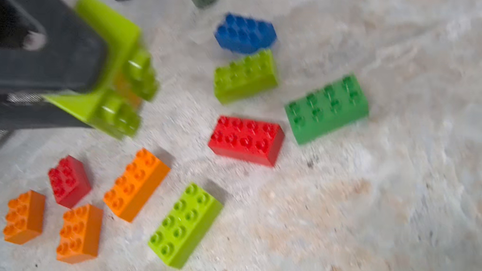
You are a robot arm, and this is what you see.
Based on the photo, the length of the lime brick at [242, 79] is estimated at 67 mm.
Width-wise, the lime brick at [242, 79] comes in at 38 mm.
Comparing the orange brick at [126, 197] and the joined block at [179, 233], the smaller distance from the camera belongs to the joined block.
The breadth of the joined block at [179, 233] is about 36 mm.
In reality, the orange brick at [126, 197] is 35 mm wide.
